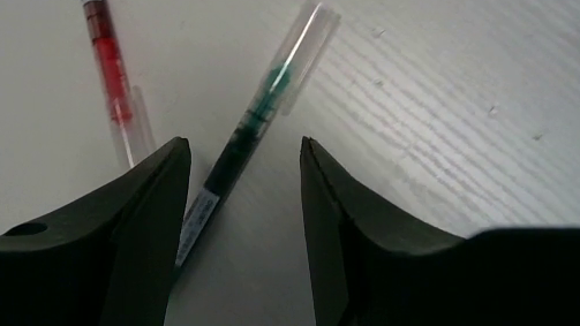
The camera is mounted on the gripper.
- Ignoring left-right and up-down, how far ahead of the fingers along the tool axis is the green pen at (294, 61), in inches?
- 1.7in
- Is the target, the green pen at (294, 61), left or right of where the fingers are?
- right
